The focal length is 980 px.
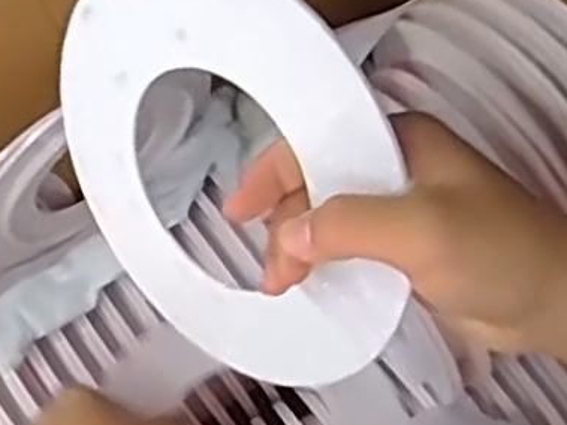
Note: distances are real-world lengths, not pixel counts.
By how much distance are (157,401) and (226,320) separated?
0.251 metres

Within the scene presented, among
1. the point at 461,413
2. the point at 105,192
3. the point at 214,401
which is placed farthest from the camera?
the point at 461,413

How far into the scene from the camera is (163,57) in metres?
0.411

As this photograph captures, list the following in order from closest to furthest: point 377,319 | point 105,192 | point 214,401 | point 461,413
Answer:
1. point 377,319
2. point 105,192
3. point 214,401
4. point 461,413

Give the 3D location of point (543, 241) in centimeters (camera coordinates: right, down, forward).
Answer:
(9.3, 1.0, 34.8)

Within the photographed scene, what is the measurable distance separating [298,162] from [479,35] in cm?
21.3

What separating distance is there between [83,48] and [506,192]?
0.651 feet

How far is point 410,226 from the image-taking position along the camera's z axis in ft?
1.123

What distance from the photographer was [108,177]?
1.540ft

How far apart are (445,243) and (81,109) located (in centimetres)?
20.1

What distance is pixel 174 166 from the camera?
0.722 m

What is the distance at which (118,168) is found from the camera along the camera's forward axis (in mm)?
459

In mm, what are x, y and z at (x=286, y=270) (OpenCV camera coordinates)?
(1, 22, 375)

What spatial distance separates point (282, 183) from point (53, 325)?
1.150 ft

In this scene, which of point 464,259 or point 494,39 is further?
point 494,39

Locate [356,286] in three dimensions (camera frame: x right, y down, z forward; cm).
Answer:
(3.0, 3.0, 39.5)

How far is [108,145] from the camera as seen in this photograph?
458 mm

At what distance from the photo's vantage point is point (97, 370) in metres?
0.698

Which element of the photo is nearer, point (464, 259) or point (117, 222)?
point (464, 259)

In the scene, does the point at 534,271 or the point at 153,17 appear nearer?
the point at 534,271

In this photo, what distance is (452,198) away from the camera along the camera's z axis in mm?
346

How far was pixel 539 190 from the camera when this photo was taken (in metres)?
0.543

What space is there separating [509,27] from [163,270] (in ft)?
0.784
